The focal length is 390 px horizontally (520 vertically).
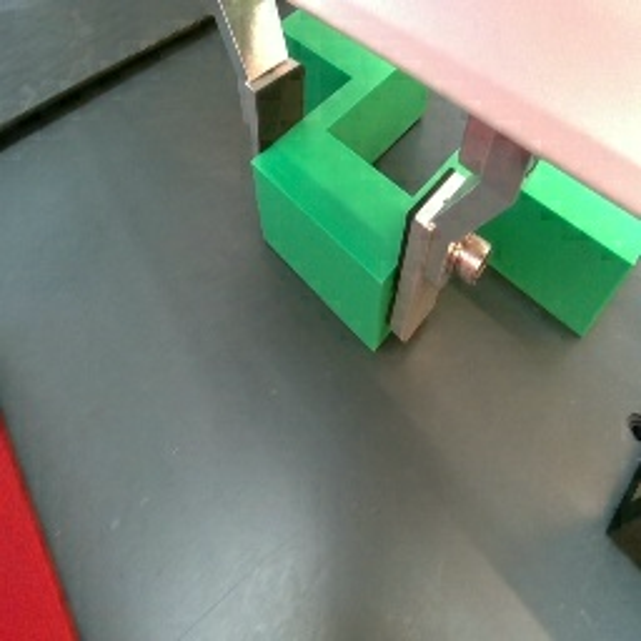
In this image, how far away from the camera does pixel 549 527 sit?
0.113 m

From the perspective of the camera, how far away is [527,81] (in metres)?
0.062

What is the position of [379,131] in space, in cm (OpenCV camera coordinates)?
(3.2, -7.0, 19.1)

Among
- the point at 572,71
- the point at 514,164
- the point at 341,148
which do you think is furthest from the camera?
the point at 341,148

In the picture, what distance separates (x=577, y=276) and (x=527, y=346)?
2.4 cm

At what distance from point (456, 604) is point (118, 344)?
0.131 metres

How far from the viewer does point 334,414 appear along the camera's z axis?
132mm

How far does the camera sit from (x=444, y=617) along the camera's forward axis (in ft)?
0.342

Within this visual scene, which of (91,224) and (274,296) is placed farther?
(91,224)

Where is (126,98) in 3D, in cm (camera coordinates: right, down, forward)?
(-10.7, -9.7, 22.3)

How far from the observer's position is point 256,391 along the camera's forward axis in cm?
13.6

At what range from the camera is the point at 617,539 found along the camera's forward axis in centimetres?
10.7

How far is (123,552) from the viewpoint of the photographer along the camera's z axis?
11.5 cm

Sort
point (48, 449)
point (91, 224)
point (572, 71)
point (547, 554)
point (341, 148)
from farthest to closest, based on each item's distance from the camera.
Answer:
point (91, 224)
point (341, 148)
point (48, 449)
point (547, 554)
point (572, 71)

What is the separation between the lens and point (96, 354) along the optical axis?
0.146 meters

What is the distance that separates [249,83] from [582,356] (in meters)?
0.140

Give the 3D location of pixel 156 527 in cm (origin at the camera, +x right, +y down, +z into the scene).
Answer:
(-4.7, 4.6, 11.7)

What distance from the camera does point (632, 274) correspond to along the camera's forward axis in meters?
0.152

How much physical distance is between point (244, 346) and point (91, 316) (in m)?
0.064

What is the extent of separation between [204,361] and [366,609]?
3.20 inches

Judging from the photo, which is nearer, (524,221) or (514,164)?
(514,164)

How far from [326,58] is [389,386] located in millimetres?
124

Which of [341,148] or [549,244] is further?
[341,148]
